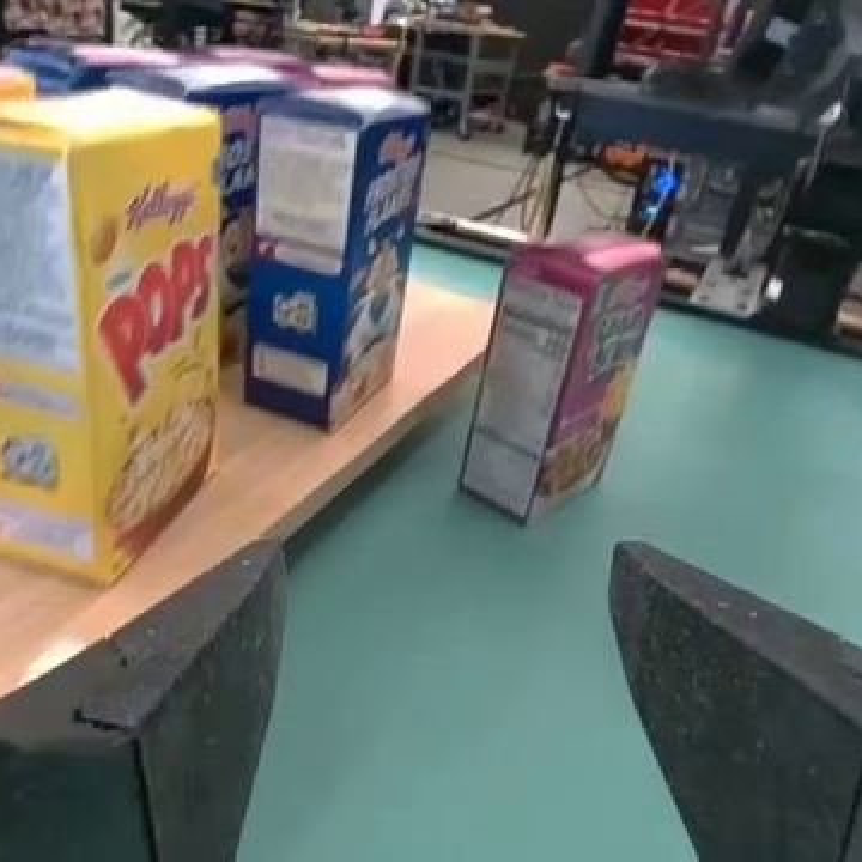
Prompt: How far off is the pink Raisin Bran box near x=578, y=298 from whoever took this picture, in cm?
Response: The pink Raisin Bran box near x=578, y=298 sits about 30.4 cm away.

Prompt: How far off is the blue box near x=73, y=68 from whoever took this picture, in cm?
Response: The blue box near x=73, y=68 sits about 30.7 cm away.

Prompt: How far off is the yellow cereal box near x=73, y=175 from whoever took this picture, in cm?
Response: The yellow cereal box near x=73, y=175 sits about 16.8 cm away.

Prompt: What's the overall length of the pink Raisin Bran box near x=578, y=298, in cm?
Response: Approximately 12.8 cm.

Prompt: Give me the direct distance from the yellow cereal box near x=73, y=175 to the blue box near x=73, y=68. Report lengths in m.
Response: roughly 0.175 m

